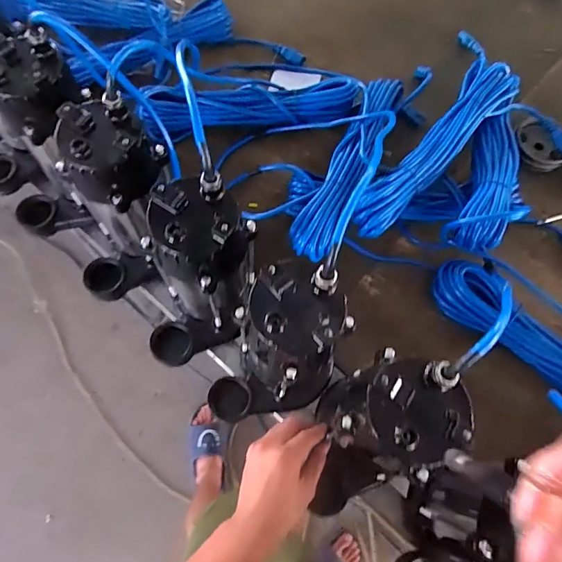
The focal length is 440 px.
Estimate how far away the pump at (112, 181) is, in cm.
51.3
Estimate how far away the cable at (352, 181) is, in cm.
62.6
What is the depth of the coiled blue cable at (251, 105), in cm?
69.8
